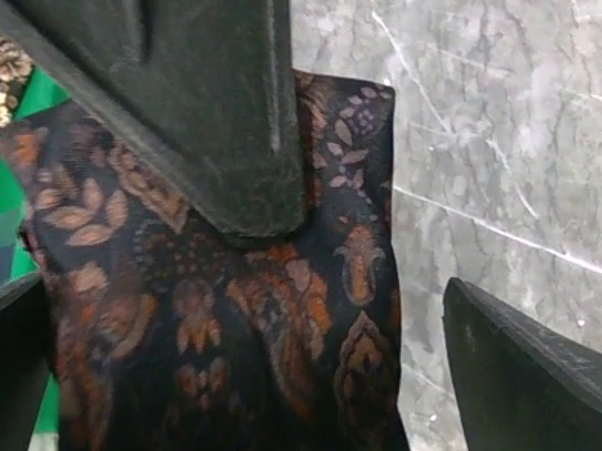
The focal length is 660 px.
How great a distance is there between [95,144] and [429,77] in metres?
0.27

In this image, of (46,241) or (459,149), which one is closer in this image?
(46,241)

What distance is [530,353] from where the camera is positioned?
4.07 inches

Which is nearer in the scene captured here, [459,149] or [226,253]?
[226,253]

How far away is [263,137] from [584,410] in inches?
2.33

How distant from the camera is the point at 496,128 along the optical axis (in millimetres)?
326

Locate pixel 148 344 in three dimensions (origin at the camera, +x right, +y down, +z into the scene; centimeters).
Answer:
(-2.3, 1.7, 9.7)

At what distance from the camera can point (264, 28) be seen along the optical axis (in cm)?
10.2

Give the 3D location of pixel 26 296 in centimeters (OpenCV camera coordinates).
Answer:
(-5.4, 1.4, 12.8)

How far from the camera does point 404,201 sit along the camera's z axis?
33.5 cm

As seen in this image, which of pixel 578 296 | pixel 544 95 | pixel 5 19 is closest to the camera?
pixel 5 19

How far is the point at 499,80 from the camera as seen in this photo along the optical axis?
332mm

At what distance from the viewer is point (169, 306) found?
0.10 m

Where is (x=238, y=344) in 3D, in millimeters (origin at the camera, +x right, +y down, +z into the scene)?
(-10, 18, 102)

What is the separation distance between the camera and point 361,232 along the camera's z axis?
0.353 feet

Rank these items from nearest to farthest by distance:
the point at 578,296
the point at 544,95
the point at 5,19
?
1. the point at 5,19
2. the point at 578,296
3. the point at 544,95

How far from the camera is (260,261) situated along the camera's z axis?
106 mm

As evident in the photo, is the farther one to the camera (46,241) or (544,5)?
(544,5)

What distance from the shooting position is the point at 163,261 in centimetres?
10.1

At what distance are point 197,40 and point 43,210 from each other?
0.116 feet

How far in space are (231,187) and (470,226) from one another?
23.2cm

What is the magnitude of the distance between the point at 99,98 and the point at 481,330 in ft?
0.27

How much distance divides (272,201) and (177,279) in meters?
0.02
